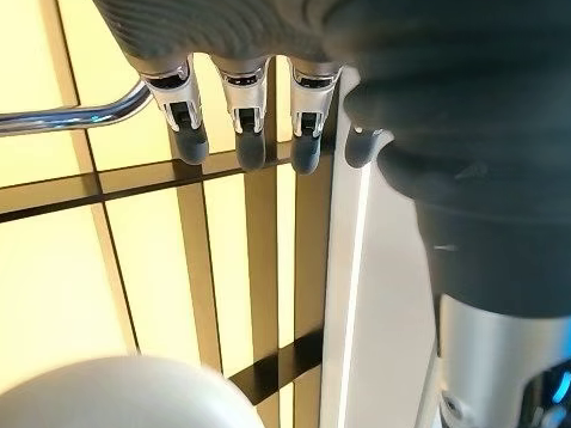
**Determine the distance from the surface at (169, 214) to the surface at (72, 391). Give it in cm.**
54.1 centimetres.

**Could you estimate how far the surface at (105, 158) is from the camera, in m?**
0.569 metres.

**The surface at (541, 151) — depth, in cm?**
5.3 centimetres.

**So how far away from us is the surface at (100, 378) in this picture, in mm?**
169 millimetres.

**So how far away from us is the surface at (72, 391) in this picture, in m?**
0.160 metres.

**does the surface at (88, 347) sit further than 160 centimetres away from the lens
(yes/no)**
No.

